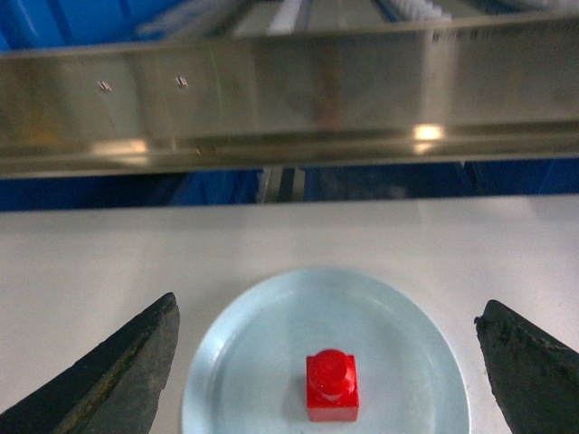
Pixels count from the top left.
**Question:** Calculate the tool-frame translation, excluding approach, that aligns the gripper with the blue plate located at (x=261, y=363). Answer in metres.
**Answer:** Left by 0.034 m and down by 0.145 m.

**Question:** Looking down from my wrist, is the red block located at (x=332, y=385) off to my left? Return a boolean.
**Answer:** False

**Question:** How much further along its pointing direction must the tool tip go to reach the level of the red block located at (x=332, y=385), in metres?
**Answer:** 0.050 m.

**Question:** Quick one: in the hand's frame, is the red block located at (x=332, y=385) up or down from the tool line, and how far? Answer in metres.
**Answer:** Down by 0.105 m.

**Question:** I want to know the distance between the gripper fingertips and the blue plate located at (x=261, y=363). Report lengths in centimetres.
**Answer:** 17.8 cm.

